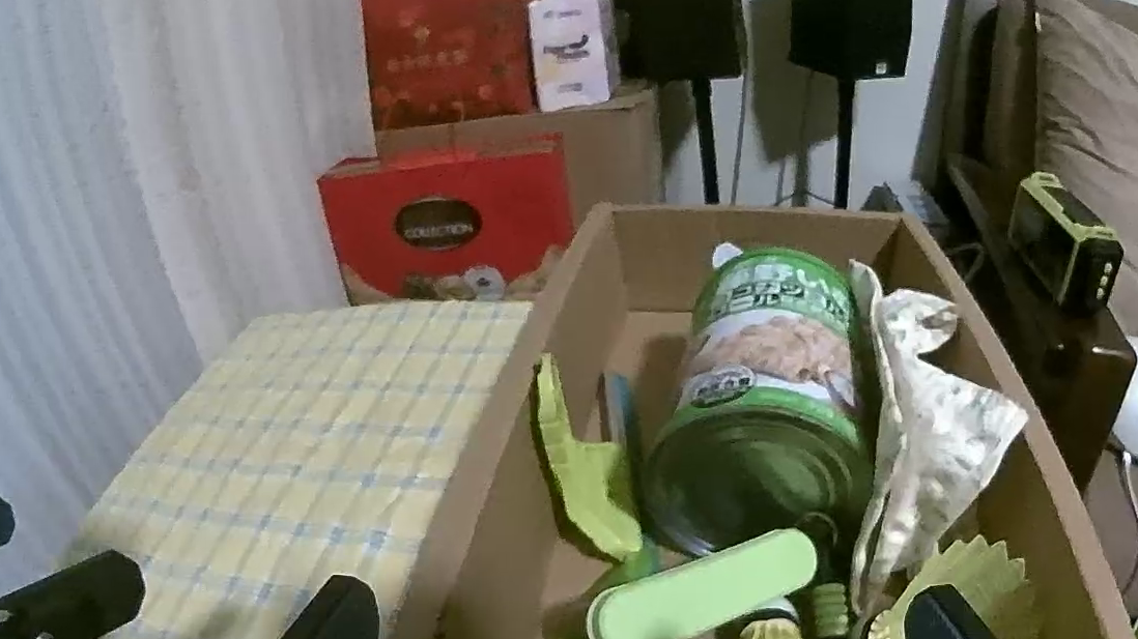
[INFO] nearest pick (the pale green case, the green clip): pale green case
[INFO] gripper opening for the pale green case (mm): 29
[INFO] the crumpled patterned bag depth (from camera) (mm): 236
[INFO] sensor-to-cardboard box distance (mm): 251
